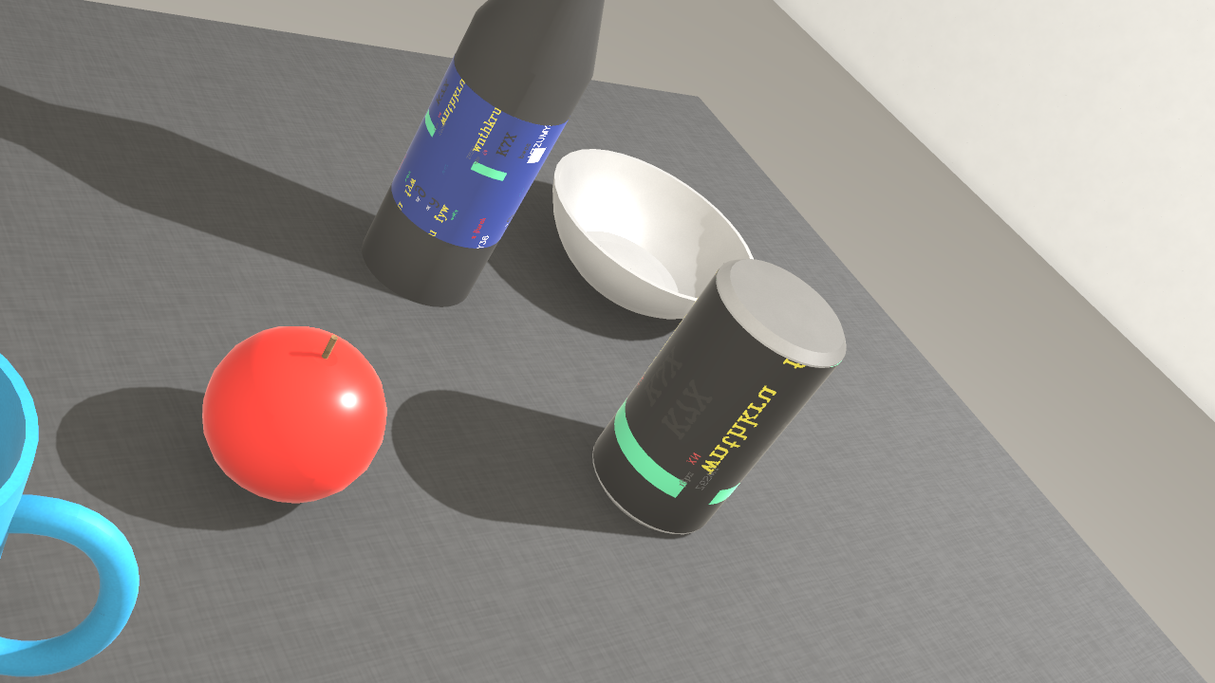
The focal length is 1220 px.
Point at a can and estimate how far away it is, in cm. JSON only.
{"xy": [718, 396], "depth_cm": 51.9}
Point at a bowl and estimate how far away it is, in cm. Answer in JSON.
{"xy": [640, 231], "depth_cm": 75.3}
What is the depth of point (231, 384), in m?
0.439
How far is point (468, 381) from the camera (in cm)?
58.2
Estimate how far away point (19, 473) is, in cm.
29.7
